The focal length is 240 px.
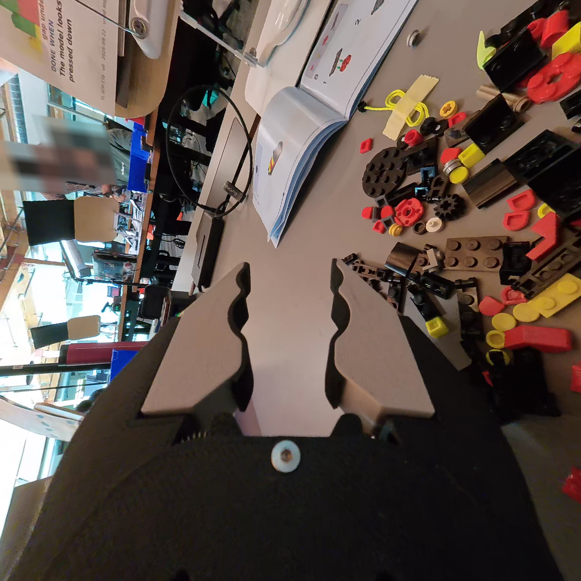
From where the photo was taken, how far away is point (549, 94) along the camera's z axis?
0.321 ft

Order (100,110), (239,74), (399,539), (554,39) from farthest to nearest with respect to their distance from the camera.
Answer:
(239,74) → (100,110) → (554,39) → (399,539)

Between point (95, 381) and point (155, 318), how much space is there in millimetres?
5141

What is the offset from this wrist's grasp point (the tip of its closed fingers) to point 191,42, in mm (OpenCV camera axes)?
(-551, -1371, 1207)

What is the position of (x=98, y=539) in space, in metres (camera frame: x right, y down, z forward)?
(-0.031, 0.041, 0.040)

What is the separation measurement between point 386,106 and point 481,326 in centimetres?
15.4

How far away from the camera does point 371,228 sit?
16.8 centimetres

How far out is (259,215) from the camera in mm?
304

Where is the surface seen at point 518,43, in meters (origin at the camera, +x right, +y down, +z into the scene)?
(0.097, -0.105, 0.104)

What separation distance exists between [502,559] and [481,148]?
0.146 meters

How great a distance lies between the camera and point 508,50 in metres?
0.106

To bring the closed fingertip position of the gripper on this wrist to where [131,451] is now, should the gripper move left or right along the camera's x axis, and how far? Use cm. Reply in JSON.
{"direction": "left", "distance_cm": 3.5}

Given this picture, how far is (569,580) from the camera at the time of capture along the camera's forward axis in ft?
0.283

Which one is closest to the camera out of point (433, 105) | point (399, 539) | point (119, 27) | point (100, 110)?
point (399, 539)

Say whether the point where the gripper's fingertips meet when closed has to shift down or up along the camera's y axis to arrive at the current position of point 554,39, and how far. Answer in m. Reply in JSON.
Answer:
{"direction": "up", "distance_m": 0.088}

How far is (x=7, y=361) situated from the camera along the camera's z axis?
4.692 m

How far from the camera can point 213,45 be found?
1616 millimetres

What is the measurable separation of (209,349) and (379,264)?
0.123 m

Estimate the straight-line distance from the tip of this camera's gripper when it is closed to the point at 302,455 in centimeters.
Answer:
11.3

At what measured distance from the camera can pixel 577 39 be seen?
3.63 inches

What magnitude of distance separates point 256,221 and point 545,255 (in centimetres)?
27.1

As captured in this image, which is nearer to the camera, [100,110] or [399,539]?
[399,539]

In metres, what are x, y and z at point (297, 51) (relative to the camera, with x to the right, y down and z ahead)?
(0.008, -0.253, 0.258)

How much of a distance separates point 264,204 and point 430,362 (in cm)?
25.0

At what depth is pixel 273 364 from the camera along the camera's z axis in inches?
9.95

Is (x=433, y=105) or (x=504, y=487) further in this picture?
(x=433, y=105)

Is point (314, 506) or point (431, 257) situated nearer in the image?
point (314, 506)
